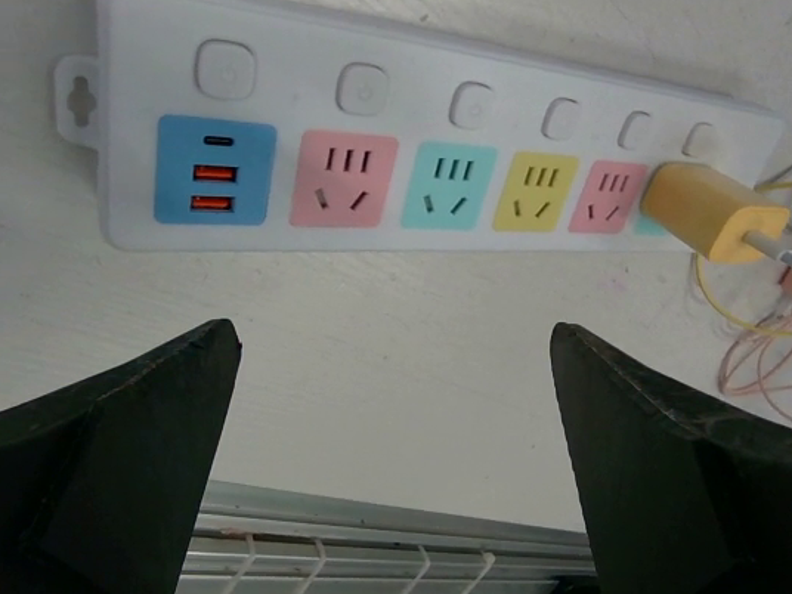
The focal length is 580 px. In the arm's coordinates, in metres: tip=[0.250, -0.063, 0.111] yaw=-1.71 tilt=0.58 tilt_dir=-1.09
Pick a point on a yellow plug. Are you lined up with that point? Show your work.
Yellow plug: at (708, 209)
Going straight down, the gripper lands at: (308, 229)
Gap right in the image ~ 0.158 m
Gap up in the image ~ -0.012 m, after correcting for the viewing angle (in raw pixels, the point is above the landing spot)
Image right, in the arm's axes = (cos(yaw), sin(yaw)) = (cos(-1.71), sin(-1.71)) = (-0.139, -0.990)
Image up, in the arm's axes = (-sin(yaw), cos(yaw)) = (0.990, -0.139)
Move = gap right * image right + gap up * image up = 0.158 * (-0.139, -0.990) + (-0.012) * (0.990, -0.139) = (-0.034, -0.155) m
Goal = tip + move = (0.250, -0.063) + (-0.034, -0.155) = (0.216, -0.218) m
Length of the move = sqrt((-0.034)**2 + (-0.155)**2) = 0.159 m
Lined up (within 0.02 m)? 0.159 >= 0.02, so no
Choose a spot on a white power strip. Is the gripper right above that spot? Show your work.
White power strip: at (262, 123)
Going straight down, the gripper lands at: (308, 229)
Gap right in the image ~ -0.012 m
Gap up in the image ~ 0.040 m
Image right, in the arm's axes = (cos(yaw), sin(yaw)) = (cos(-1.71), sin(-1.71)) = (-0.139, -0.990)
Image up, in the arm's axes = (-sin(yaw), cos(yaw)) = (0.990, -0.139)
Move = gap right * image right + gap up * image up = -0.012 * (-0.139, -0.990) + 0.040 * (0.990, -0.139) = (0.041, 0.006) m
Goal = tip + move = (0.250, -0.063) + (0.041, 0.006) = (0.291, -0.057) m
Length of the move = sqrt(0.041**2 + 0.006**2) = 0.041 m
Lined up (within 0.02 m)? 0.041 >= 0.02, so no
